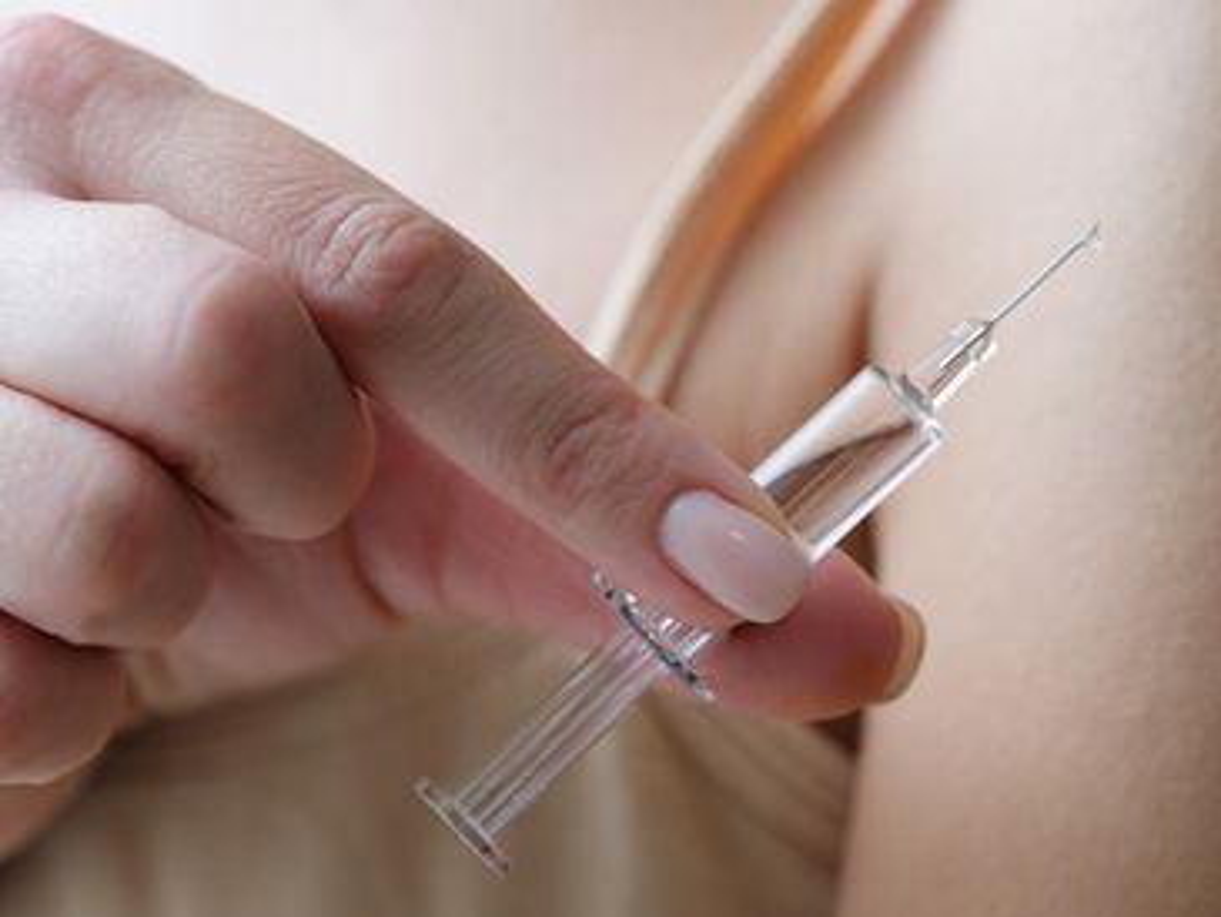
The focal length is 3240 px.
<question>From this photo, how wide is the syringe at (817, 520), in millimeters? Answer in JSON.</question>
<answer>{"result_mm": 10}</answer>
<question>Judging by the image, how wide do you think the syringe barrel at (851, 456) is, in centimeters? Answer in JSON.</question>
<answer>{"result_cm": 1.1}</answer>
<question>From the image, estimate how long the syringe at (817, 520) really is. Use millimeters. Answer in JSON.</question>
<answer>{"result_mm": 84}</answer>
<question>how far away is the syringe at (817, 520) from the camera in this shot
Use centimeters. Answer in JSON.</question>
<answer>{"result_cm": 31.0}</answer>
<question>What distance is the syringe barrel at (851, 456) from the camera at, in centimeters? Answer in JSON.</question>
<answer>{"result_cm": 30.9}</answer>
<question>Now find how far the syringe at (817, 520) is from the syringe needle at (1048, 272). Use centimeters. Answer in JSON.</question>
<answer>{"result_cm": 3.3}</answer>
